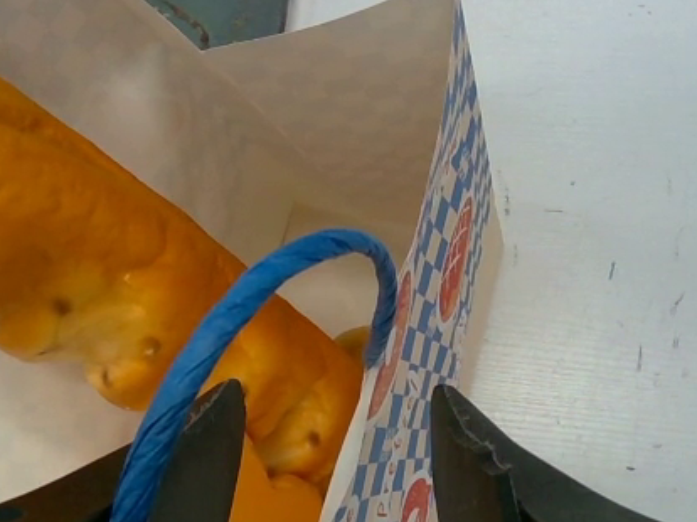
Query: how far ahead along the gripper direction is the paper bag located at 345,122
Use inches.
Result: 6.0 inches.
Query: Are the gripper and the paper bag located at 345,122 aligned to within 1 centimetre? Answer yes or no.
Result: No.
